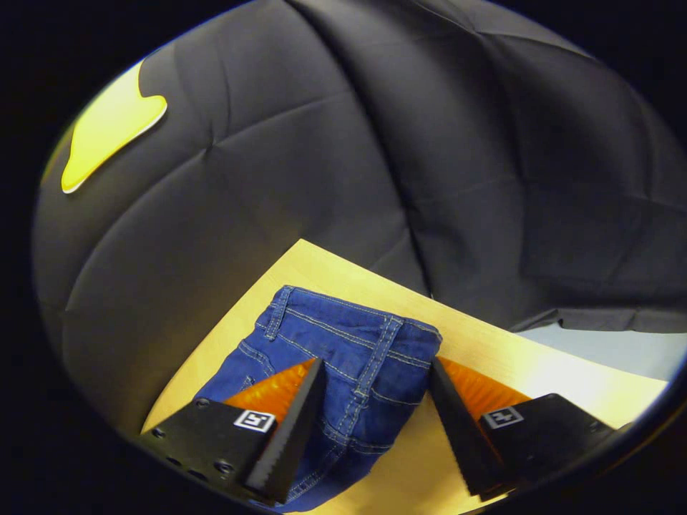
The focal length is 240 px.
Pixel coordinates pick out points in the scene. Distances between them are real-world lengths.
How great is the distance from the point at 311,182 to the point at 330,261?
0.508 ft

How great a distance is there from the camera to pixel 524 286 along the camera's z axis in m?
0.466

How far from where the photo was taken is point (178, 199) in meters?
0.228

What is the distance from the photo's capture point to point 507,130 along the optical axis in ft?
0.845

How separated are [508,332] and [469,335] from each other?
0.118 ft

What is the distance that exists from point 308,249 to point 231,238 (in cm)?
11.7

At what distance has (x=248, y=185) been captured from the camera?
288 mm

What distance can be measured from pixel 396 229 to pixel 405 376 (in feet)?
1.438

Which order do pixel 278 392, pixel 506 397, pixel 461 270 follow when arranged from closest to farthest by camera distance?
pixel 506 397
pixel 278 392
pixel 461 270

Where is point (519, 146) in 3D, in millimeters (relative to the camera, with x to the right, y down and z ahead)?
(296, -225, 265)

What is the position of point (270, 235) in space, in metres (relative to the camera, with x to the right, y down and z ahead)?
(-0.113, -0.038, 0.341)

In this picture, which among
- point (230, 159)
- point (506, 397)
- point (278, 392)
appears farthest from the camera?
point (230, 159)

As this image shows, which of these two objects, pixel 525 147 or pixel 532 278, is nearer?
pixel 525 147

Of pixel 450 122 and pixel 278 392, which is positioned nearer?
pixel 278 392

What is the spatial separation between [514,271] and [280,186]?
56.6 centimetres

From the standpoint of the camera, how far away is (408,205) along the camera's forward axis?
1.590 feet

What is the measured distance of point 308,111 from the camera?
295 millimetres

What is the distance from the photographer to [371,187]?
0.433 m

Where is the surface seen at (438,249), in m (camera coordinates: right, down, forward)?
(0.233, -0.022, 0.531)

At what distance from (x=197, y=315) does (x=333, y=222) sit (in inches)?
11.70

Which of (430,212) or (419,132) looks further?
(430,212)

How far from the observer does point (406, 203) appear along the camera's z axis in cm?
48.3

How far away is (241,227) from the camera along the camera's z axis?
0.996ft
